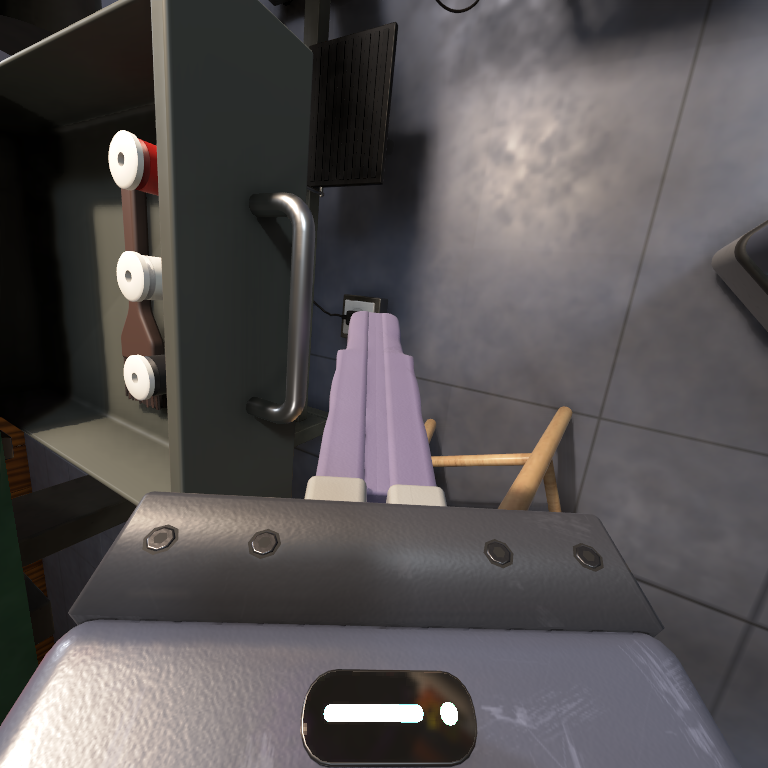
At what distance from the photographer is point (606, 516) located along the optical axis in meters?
0.728

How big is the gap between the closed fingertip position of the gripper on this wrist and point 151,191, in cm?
15.7

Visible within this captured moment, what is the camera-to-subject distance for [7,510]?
0.938 feet

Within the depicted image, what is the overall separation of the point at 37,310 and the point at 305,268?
385 mm

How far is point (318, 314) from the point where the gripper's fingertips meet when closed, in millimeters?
871

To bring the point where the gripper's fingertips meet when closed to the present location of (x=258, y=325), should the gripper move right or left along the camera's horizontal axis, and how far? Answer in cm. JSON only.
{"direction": "left", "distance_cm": 6.0}

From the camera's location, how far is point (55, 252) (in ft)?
1.103

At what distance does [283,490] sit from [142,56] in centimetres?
25.0

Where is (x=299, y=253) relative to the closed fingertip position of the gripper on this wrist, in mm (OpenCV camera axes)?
(-32, -32, -8)

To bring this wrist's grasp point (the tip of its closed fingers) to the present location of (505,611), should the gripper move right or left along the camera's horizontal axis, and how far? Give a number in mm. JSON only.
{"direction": "right", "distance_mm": 22}

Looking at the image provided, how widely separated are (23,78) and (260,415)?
263 mm

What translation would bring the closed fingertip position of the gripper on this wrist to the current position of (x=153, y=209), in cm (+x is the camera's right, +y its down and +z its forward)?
(-15.7, -9.8, 8.8)

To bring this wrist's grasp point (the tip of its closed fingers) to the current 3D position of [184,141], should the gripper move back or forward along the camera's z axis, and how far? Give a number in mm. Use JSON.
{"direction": "back", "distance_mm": 29}

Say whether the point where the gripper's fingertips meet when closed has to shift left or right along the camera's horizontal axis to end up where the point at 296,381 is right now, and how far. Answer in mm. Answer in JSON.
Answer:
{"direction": "left", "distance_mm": 37}

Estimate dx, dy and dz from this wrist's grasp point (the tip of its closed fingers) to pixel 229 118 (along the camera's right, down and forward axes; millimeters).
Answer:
(-60, -86, -15)

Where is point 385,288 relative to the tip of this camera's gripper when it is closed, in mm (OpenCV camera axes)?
(8, -210, 722)

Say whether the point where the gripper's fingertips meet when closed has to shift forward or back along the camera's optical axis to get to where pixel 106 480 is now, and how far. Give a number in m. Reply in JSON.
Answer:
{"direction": "forward", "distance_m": 0.070}

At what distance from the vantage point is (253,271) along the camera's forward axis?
177mm

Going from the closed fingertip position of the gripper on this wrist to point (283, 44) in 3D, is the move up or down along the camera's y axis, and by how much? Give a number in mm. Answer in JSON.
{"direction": "up", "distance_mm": 131}

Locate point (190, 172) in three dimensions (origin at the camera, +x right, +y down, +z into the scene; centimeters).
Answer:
(-7.6, -8.3, 14.2)
